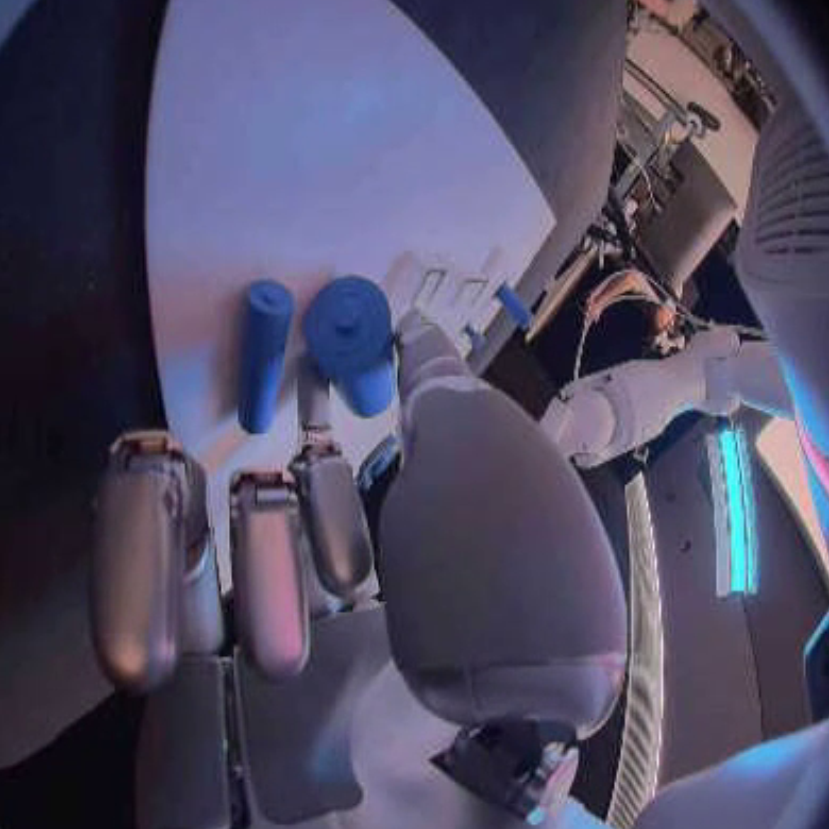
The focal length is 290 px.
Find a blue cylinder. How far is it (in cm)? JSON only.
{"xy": [266, 353], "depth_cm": 8.2}
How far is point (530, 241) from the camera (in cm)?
24.7
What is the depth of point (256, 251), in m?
0.074
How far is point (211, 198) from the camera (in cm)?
5.3
